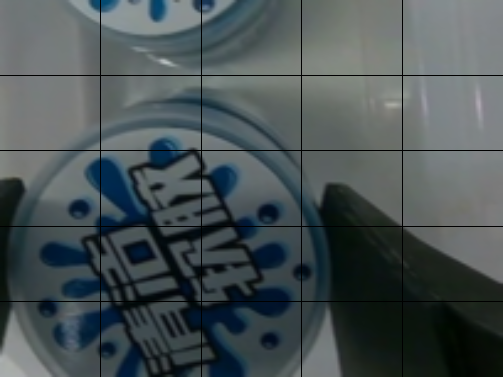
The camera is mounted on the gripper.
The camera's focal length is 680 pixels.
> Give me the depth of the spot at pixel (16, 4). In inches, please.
6.6 inches from the camera.
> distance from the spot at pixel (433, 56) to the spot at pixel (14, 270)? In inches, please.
They're about 3.9 inches apart.
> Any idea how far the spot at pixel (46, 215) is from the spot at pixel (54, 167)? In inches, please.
Close to 0.4 inches.
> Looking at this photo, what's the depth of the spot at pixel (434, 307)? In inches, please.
That's 3.4 inches.
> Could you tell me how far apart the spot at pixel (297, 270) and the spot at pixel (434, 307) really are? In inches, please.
Around 1.6 inches.
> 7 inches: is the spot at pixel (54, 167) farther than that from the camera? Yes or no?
No
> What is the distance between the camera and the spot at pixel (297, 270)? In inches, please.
Roughly 4.9 inches from the viewpoint.
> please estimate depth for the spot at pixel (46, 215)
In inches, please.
The camera is 4.8 inches from the spot at pixel (46, 215).
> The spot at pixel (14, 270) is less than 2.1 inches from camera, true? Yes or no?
No
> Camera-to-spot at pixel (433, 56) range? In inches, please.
Looks like 5.9 inches.
